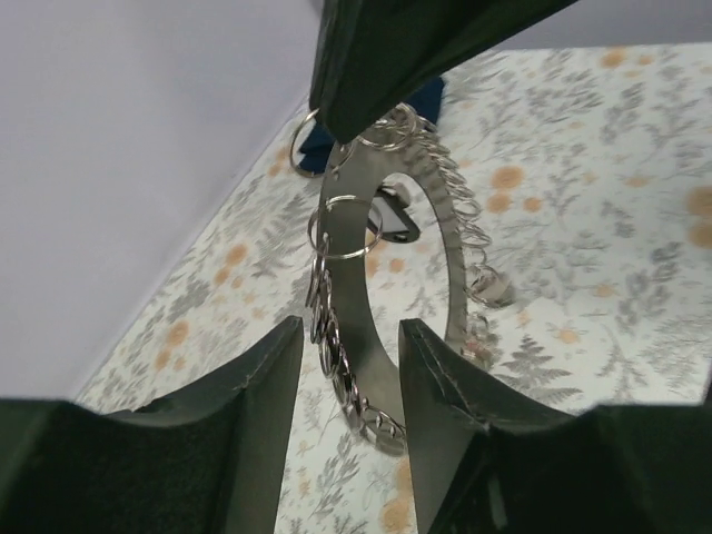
Operator: How far does pixel 314,92 lie from the point of view of this shot?
1: 8.3 inches 2: 4.7 inches
Robot: 2: 4.7 inches
Operator: Seen from the camera, which is farther off, pixel 105,296 or pixel 366,59?
1: pixel 105,296 2: pixel 366,59
Robot: 1: pixel 105,296
Operator: Seen from the camera, which is farther off, pixel 426,101 or pixel 531,372?
1: pixel 426,101 2: pixel 531,372
Robot: 1: pixel 426,101
Operator: Give me the direct distance from pixel 314,92 to pixel 426,101.
1: 31.7 inches 2: 16.0 inches 3: 22.5 inches
Robot: 3: 22.5 inches
Operator: How far is pixel 563,188 from me, looking through this camera?
1: 40.3 inches 2: 19.5 inches
Robot: 2: 19.5 inches
Operator: Distance from pixel 460,432 to pixel 105,296?
1: 18.8 inches 2: 12.3 inches 3: 44.3 inches 4: 28.8 inches
Robot: 4: 28.8 inches
Operator: From this vantage point, how far off is pixel 460,432?
1: 2.9 inches 2: 1.9 inches 3: 1.3 inches
Robot: 1: 2.9 inches
Operator: What's the 3D distance pixel 531,372 to pixel 366,59?
1: 8.4 inches 2: 14.5 inches
Robot: 2: 14.5 inches
